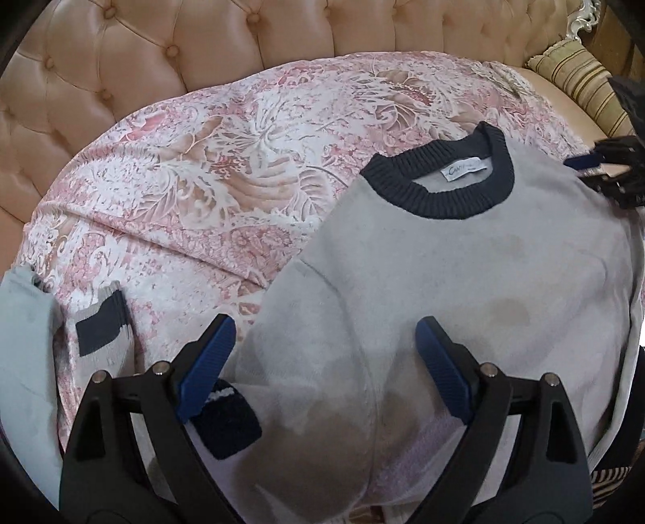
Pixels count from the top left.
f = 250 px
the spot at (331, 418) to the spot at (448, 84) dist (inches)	14.4
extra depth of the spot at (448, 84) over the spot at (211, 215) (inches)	3.1
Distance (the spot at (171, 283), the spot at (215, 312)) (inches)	1.5
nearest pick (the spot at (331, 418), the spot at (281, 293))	spot at (331, 418)
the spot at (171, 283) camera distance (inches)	5.3
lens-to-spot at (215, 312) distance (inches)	5.2
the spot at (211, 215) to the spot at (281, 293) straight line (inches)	3.1
